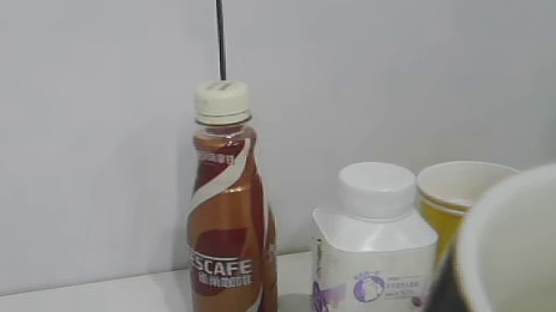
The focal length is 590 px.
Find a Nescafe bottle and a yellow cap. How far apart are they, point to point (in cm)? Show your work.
Nescafe bottle: at (229, 229), depth: about 34.2 cm
Yellow cap: at (221, 102), depth: about 32.0 cm
Gap across the image: about 6.9 cm
Depth gap = 34.2 - 32.0 = 2.2 cm
Total distance = sqrt(gap across the image^2 + depth gap^2) = sqrt(6.9^2 + 2.2^2) = 7.2 cm
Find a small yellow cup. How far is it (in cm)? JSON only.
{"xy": [452, 186], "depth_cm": 39.6}
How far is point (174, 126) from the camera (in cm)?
40.4
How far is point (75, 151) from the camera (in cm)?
39.9
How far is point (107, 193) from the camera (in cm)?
41.8
